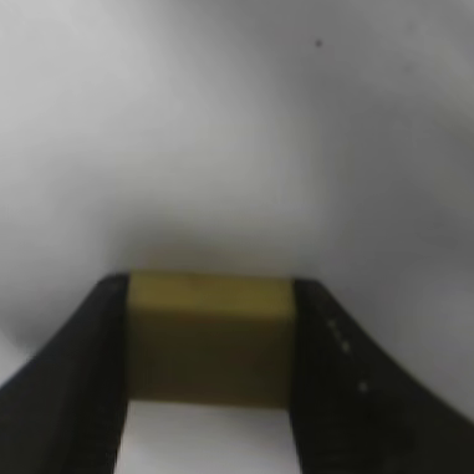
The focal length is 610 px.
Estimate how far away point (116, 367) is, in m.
0.102
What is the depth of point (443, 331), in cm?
11.1
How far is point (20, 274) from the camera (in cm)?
10.8
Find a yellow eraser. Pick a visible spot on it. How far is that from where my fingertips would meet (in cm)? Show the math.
Where the fingertips would meet: at (209, 343), depth ≈ 12.0 cm
Yellow eraser: at (210, 339), depth ≈ 10.1 cm
Ahead = object depth - fingertip depth = 10.1 - 12.0 = -1.9 cm
Right of the fingertips ≈ 0.0 cm
Down from the fingertips ≈ -0.6 cm
Total distance = sqrt(ahead^2 + right^2 + down^2) = sqrt((-1.9)^2 + 0.0^2 + (-0.6)^2) = 2.0 cm
